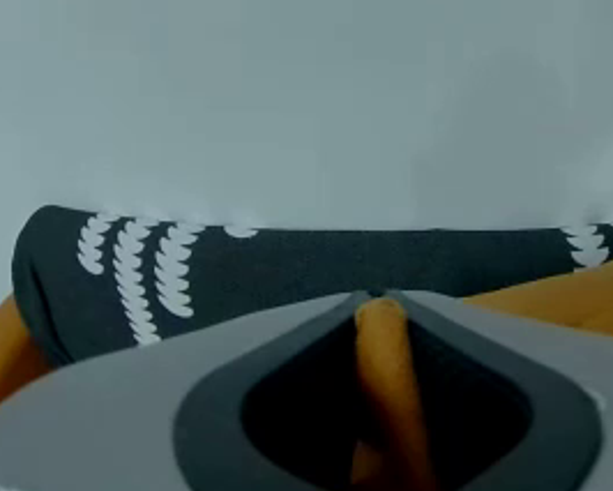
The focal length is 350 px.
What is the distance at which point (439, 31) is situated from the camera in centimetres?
23.6

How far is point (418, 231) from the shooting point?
0.38m

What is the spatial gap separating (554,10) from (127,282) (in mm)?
561

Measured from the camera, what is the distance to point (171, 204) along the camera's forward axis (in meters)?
0.44

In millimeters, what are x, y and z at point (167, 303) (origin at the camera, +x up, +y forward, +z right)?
(-76, 452, -173)

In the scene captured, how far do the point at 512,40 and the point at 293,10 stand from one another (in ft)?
0.64

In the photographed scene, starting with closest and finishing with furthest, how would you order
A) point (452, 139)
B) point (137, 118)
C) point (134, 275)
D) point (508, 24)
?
point (508, 24) → point (452, 139) → point (137, 118) → point (134, 275)

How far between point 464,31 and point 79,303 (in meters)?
0.60

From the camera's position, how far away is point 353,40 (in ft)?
0.85

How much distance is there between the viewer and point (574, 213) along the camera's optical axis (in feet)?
1.06

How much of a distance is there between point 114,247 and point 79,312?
0.14 meters

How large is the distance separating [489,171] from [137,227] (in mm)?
434

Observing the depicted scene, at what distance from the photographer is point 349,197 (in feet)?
1.22

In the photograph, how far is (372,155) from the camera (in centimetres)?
33.4

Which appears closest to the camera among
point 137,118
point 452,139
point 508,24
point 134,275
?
point 508,24

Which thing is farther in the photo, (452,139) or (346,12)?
(452,139)

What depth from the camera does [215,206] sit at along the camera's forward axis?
0.43 m

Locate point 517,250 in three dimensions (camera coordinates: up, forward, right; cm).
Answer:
(-1.6, 34.0, 22.3)

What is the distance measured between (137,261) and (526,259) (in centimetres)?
45.7

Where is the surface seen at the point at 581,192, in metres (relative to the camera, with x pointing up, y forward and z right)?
(0.040, 0.306, 0.297)

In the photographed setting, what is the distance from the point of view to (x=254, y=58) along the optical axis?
11.55 inches

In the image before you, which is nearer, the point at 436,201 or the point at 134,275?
the point at 436,201
